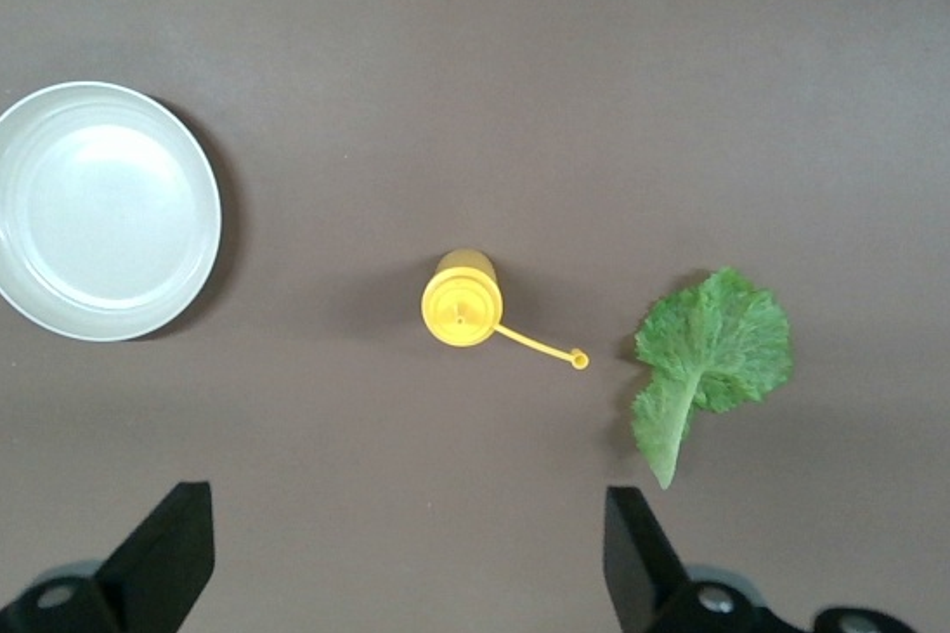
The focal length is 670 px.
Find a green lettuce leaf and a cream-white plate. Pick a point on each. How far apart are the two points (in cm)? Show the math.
Green lettuce leaf: at (709, 352), depth ≈ 51.1 cm
Cream-white plate: at (96, 210), depth ≈ 52.8 cm
Difference across the image ≈ 49.1 cm
Depth difference = 52.8 - 51.1 = 1.7 cm
Straight-line distance = √(difference across the image² + depth difference²) = √(49.1² + 1.7²) = 49.1 cm
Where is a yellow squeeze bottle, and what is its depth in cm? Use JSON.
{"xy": [461, 299], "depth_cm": 38.0}
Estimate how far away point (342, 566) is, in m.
0.564
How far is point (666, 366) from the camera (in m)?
0.514
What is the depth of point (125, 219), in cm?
52.8
